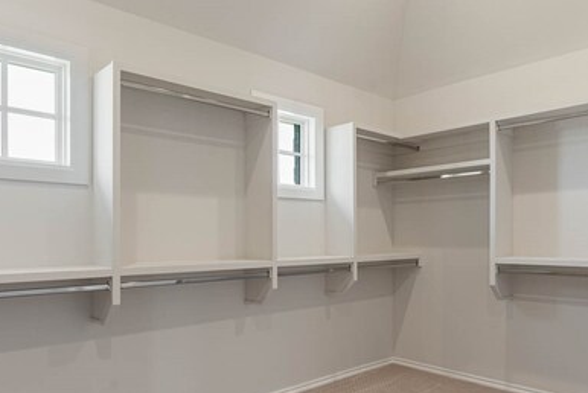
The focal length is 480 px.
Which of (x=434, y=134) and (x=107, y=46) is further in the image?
(x=434, y=134)

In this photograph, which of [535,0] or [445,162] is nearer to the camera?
[535,0]

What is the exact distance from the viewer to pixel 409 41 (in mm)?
3997

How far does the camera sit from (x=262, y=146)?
307 centimetres

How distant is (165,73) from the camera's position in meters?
2.78

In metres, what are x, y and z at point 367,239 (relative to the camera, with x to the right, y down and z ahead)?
(0.62, 0.37, 4.07)

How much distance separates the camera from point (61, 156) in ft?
7.97

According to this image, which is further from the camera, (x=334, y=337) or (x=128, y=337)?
(x=334, y=337)

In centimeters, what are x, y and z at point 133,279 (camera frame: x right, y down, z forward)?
(-88, 46, 258)

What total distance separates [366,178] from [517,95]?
4.14 feet

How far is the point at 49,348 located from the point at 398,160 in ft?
10.3

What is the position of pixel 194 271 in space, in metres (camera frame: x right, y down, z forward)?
(-0.53, 0.41, 2.54)

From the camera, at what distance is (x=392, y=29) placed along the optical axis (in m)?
3.91

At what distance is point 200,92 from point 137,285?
111 cm

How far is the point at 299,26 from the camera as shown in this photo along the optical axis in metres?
3.39

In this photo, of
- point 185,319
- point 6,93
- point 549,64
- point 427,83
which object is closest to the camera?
point 6,93

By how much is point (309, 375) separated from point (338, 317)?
52 cm

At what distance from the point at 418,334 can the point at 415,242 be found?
779mm

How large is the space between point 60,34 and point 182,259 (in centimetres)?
133

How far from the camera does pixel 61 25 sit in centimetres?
247

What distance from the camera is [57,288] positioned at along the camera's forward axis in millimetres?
2167

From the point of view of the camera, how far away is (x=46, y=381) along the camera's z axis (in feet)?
7.45

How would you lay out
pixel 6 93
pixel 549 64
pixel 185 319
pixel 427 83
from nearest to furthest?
pixel 6 93 → pixel 185 319 → pixel 549 64 → pixel 427 83
